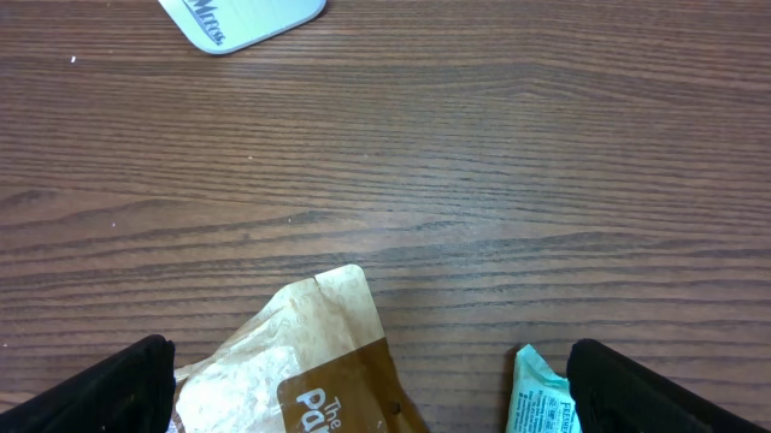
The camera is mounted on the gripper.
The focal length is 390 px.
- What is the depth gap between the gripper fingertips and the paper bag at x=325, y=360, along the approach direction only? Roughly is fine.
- 8 centimetres
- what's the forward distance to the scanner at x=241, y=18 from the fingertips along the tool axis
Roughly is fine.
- 19 centimetres
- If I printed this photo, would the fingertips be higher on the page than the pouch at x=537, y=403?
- yes
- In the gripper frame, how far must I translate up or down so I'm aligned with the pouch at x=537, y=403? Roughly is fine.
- down 8 centimetres
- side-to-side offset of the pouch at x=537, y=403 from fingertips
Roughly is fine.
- right 7 centimetres
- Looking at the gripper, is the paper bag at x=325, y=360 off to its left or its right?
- left
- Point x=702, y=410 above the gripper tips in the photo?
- no
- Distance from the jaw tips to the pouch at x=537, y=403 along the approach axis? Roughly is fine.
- 6 centimetres
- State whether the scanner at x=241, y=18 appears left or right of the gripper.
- left
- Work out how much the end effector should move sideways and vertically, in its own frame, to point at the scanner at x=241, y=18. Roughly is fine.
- left 9 centimetres, then up 8 centimetres
